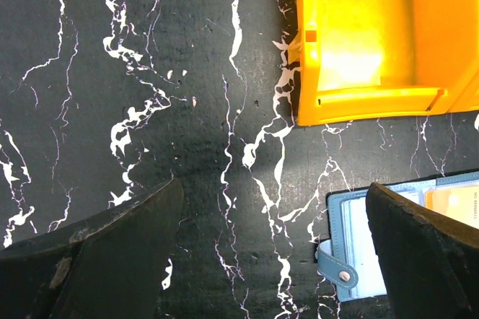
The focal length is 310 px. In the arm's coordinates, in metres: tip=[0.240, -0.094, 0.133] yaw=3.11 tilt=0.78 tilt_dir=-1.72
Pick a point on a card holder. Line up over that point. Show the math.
Card holder: pixel (348, 266)
Where the gripper would land: (257, 157)
Offset right in the picture ≈ 0.073 m
Offset up in the picture ≈ -0.087 m
Picture right, in the arm's axes = (cos(yaw), sin(yaw)) = (cos(3.11), sin(3.11)) = (-1.000, 0.032)
Picture up, in the arm's axes = (-sin(yaw), cos(yaw)) = (-0.032, -1.000)
Move = offset right · picture right + offset up · picture up = 0.073 · (-1.000, 0.032) + (-0.087) · (-0.032, -1.000) = (-0.070, 0.089) m
New position = tip + move = (0.240, -0.094) + (-0.070, 0.089) = (0.170, -0.005) m
Distance to move = √((-0.070)² + 0.089²) = 0.113 m
Lined up before the move (within 0.02 m)? 0.113 ≥ 0.02, so no
